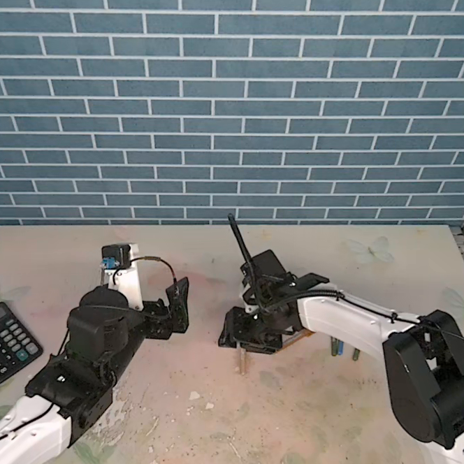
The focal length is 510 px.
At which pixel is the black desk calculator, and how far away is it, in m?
(0, 348), 1.004 m
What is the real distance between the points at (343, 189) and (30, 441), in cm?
90.0
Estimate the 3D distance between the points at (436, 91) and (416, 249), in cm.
37.7
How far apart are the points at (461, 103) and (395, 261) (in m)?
0.360
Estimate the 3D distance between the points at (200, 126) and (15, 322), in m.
0.546
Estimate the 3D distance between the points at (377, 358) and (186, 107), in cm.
63.1
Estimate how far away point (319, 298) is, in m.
0.717
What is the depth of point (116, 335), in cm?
60.0
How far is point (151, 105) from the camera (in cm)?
101.8
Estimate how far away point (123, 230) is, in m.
1.237
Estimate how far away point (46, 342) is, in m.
1.034
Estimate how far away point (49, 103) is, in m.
1.013
